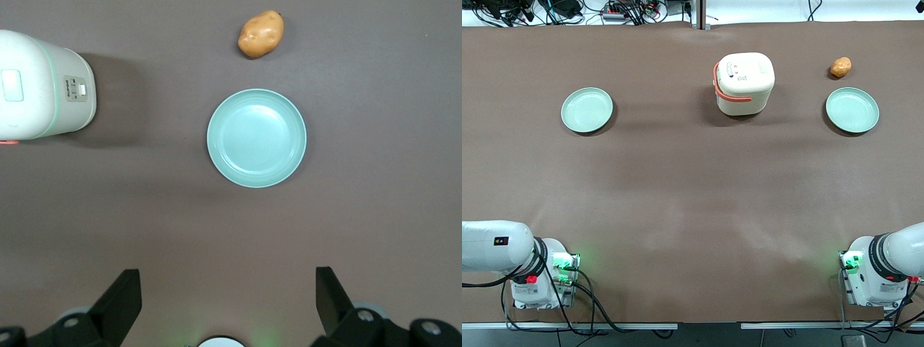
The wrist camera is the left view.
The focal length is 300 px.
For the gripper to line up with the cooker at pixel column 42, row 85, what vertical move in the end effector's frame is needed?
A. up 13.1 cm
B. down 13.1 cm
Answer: A
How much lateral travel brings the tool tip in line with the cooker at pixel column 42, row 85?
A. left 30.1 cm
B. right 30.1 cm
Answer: A
